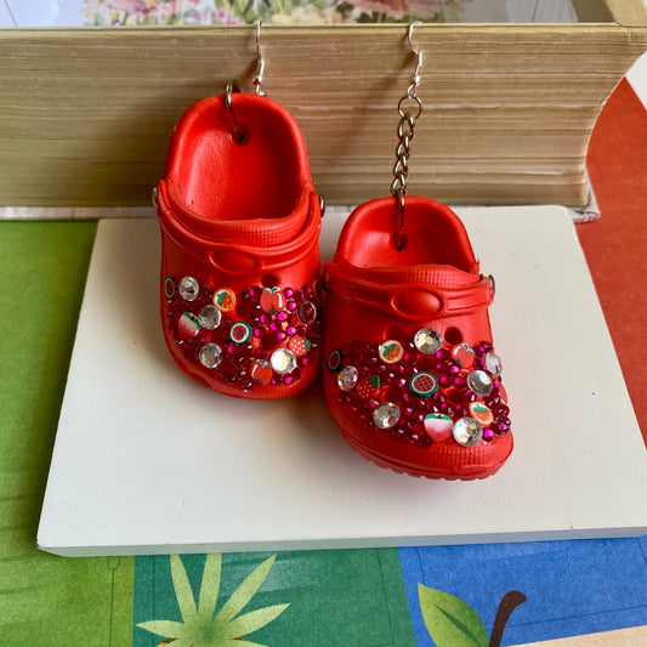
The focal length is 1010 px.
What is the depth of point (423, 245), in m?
0.242
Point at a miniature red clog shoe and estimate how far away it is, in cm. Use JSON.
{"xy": [239, 249], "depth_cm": 21.5}
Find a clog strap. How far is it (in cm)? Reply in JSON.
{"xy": [409, 295], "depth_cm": 21.1}
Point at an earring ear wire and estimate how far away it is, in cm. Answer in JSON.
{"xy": [259, 62], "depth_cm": 23.6}
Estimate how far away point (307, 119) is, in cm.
25.3
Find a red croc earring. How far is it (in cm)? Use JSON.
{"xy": [414, 335], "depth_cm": 21.3}
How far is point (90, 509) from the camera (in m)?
0.217
